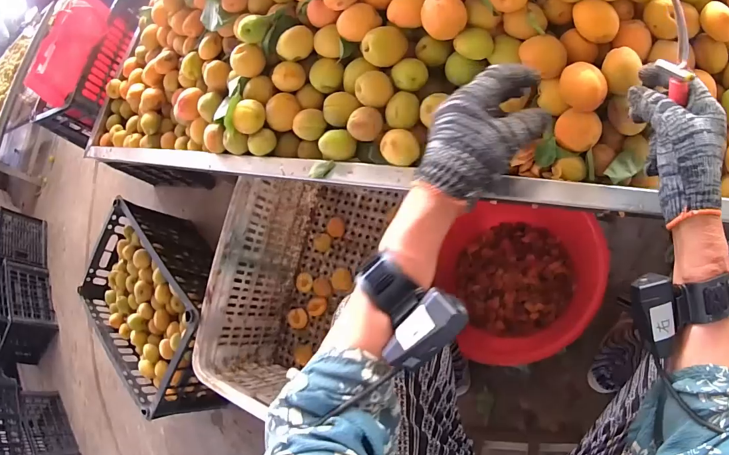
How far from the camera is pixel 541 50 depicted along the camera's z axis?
37.0 centimetres

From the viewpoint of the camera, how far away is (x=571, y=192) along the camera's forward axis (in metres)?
0.492

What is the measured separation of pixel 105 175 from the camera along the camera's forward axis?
4.755 feet

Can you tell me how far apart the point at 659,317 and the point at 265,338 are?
83.6cm

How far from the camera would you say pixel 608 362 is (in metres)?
0.570

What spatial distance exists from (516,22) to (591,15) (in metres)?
0.085

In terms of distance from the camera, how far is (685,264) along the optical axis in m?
0.252

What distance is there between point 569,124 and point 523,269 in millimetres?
404

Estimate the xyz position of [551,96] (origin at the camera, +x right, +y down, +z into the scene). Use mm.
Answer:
(194, -137, 380)

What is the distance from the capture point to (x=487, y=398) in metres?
0.778

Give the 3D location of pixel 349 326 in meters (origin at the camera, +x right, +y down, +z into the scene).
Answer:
(-0.014, 0.080, 0.326)

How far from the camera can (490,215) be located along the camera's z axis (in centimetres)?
82.6

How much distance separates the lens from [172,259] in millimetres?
913

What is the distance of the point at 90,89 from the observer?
767 millimetres

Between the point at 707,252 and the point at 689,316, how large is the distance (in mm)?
56

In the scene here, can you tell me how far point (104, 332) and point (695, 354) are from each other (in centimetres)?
116.9

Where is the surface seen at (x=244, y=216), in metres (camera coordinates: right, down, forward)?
(-0.241, -0.019, 0.792)
